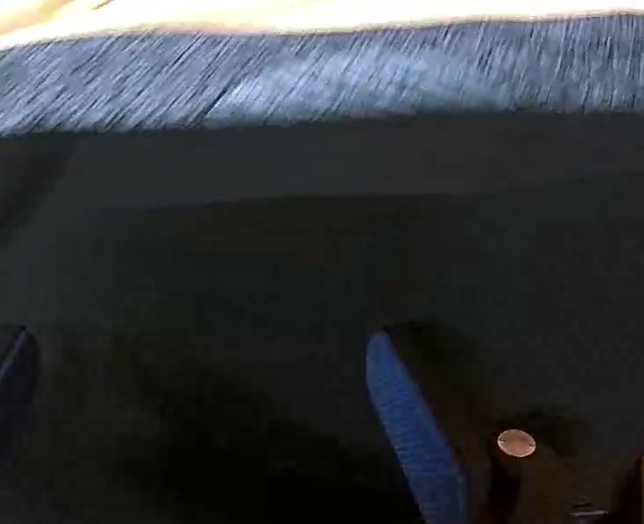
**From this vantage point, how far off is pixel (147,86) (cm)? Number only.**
15.1

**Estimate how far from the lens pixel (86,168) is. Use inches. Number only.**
5.9

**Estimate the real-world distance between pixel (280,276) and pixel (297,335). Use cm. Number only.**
1.6

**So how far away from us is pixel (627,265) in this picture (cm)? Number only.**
13.5

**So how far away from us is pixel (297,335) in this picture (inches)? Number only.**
5.2

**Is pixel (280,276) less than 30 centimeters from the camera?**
yes

